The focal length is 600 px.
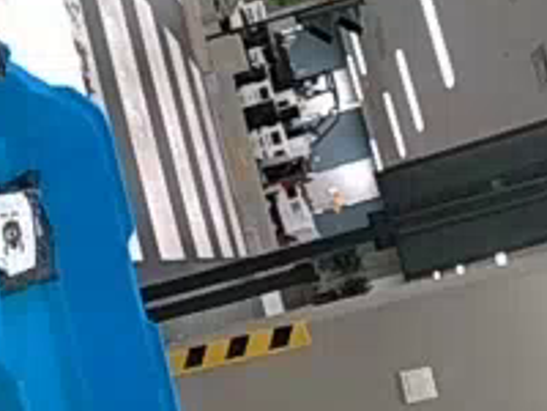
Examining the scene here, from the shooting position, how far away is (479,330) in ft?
7.851

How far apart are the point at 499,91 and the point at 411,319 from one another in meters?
3.559

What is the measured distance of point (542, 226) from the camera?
177.6 centimetres

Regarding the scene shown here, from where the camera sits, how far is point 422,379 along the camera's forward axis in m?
2.405

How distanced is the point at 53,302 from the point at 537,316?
2267mm

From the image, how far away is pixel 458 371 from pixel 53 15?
7.086ft

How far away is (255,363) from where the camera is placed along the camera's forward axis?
2480 millimetres

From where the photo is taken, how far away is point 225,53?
293.33 inches

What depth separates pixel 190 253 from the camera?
4233 mm

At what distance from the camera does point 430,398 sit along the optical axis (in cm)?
239.7

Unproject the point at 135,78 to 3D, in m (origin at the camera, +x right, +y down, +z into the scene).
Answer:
(-0.926, -0.843, 3.942)

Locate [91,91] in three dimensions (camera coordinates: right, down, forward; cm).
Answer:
(-94.2, -58.4, 303.1)

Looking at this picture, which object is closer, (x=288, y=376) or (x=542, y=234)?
(x=542, y=234)

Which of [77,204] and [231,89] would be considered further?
[231,89]

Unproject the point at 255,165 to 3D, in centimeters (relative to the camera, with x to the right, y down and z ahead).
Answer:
(-25.3, -50.8, 782.4)

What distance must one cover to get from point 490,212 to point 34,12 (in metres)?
1.410

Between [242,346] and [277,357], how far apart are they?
0.514 feet

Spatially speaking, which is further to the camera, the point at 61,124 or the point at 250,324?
the point at 250,324

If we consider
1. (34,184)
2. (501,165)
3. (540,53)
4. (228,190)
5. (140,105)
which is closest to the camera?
(34,184)

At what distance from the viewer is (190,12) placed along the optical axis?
6957 mm

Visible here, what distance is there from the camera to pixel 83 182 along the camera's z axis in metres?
0.521

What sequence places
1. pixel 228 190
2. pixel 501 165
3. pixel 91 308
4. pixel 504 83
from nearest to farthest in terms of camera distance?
pixel 91 308, pixel 501 165, pixel 504 83, pixel 228 190

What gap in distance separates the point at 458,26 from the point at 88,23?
3956 mm
